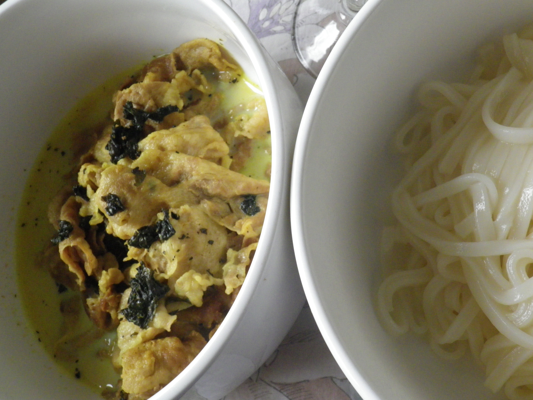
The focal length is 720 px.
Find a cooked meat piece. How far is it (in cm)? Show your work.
Pixel: (198, 175)
Endpoints: (137, 159), (267, 192)
Size in pixels = sqrt((267 - 137)^2 + (192 - 159)^2) = 134 px
Real size: about 4.8 cm
Depth = focal length * real size / size in pixels = 720 * 4.8 / 134 = 25.8 cm
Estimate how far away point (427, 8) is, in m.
0.224
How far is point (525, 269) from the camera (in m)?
0.228
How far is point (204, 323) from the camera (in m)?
0.250
